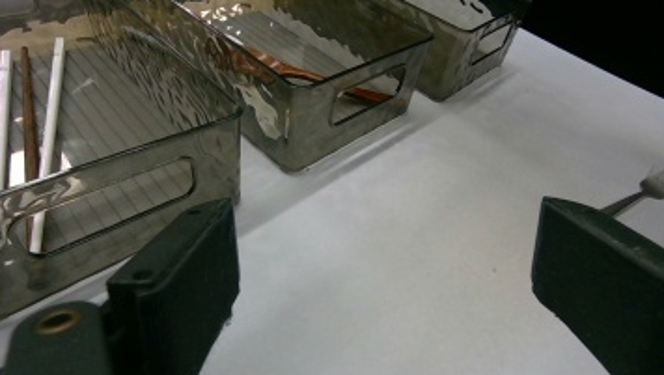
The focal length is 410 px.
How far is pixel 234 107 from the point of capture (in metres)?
0.23

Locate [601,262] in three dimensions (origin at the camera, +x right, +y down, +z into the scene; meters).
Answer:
(0.051, 0.014, 0.073)

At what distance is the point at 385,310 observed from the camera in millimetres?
237

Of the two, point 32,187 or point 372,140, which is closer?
point 32,187

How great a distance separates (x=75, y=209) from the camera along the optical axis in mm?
253

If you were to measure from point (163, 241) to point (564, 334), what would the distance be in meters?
0.25

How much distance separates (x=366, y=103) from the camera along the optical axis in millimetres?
372

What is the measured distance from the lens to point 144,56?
1.007 ft

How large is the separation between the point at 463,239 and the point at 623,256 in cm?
22.1

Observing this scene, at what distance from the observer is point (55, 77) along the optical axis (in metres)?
0.33

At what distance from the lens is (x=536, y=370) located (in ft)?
0.73

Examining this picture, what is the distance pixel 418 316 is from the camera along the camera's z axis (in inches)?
9.34

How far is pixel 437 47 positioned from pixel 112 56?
291mm

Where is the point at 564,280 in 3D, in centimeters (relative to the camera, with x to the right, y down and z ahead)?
(4.9, 2.0, 8.2)

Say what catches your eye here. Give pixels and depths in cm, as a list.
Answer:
- fork [663,180]: 36.6 cm

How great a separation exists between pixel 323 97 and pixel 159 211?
123mm

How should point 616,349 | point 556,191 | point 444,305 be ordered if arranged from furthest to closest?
1. point 556,191
2. point 444,305
3. point 616,349

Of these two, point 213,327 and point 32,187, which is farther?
point 32,187
